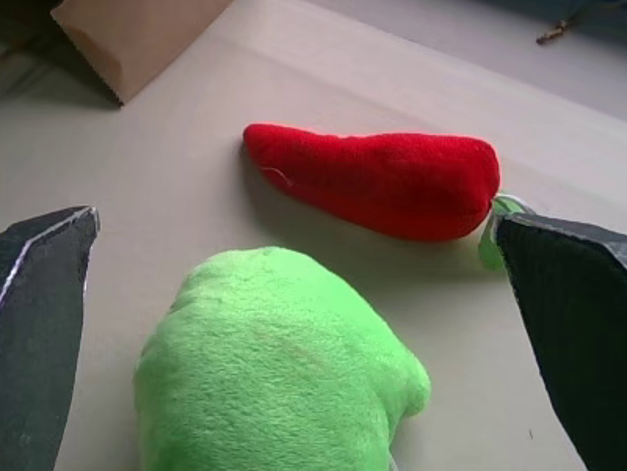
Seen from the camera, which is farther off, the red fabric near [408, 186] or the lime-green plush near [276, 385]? The red fabric
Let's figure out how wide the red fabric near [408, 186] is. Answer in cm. Approximately 3.4 centimetres
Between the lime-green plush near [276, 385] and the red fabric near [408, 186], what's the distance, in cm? Approximately 9.9 centimetres
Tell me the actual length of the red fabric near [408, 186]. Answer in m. Approximately 0.086 metres
